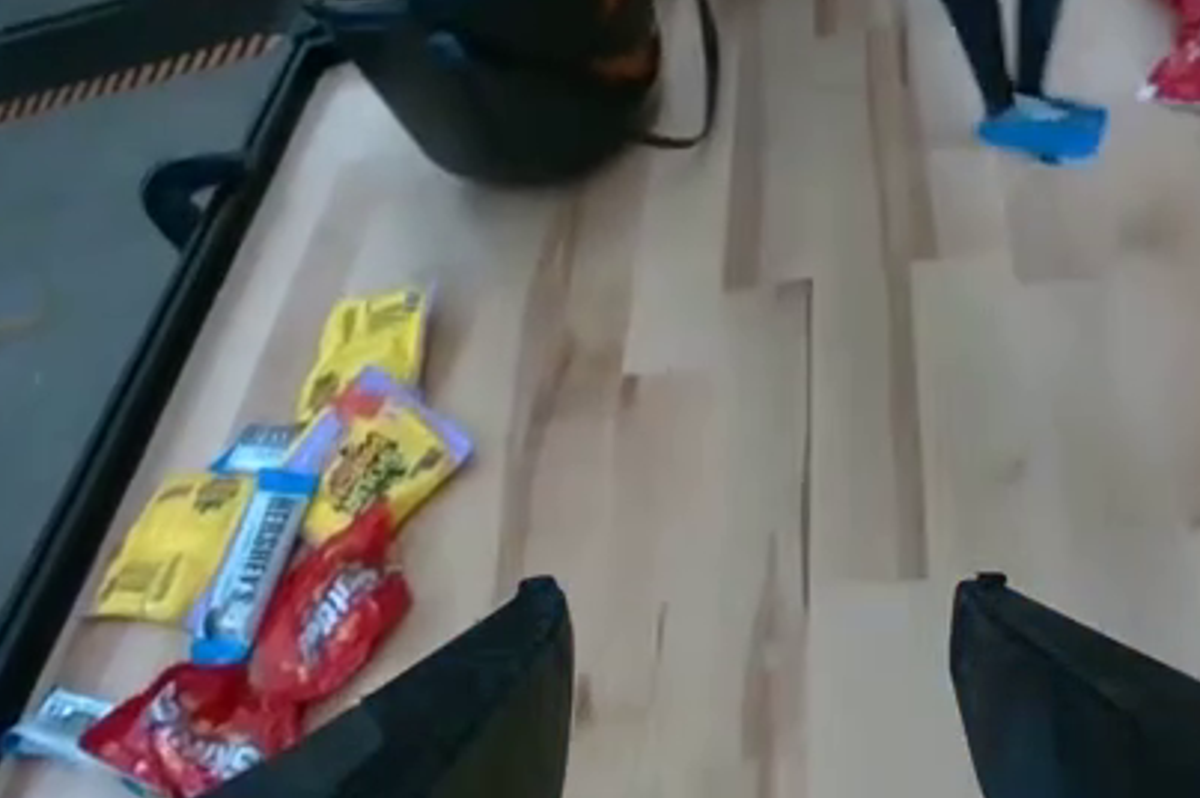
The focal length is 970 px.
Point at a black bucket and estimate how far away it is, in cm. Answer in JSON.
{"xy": [480, 1], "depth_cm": 42.4}
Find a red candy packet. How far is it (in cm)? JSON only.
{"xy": [343, 597], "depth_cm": 39.3}
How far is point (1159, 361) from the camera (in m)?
0.366
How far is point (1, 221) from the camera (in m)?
2.544
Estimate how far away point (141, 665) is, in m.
0.430
